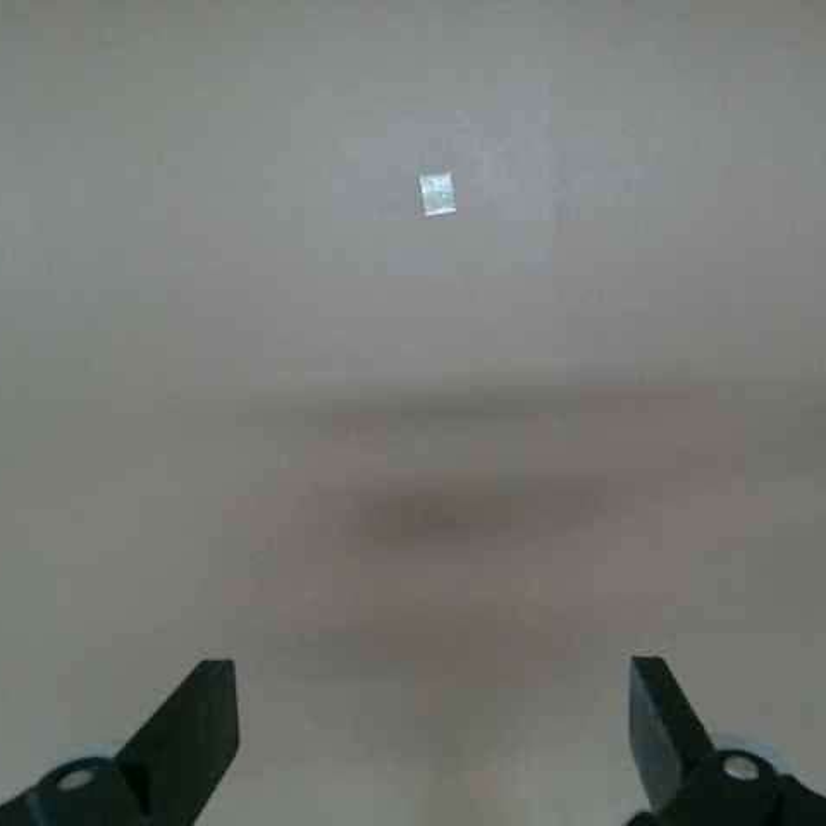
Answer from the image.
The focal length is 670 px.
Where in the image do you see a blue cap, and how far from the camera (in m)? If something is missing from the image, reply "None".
None
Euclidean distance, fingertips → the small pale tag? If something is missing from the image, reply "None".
0.428 meters.
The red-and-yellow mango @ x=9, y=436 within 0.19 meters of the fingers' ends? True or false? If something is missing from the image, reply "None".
None
